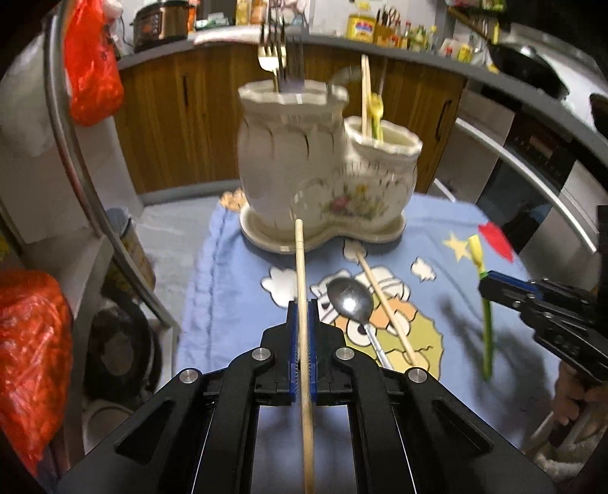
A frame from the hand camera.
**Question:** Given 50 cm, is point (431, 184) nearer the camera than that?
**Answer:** no

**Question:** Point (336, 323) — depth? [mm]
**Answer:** 192 mm, roughly.

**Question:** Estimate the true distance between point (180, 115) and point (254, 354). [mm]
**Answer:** Around 1042 mm.

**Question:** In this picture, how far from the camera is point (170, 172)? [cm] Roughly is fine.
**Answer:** Depth: 95 cm.

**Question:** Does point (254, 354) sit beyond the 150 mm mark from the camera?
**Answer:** no

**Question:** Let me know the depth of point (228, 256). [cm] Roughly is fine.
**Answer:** It's about 22 cm away.

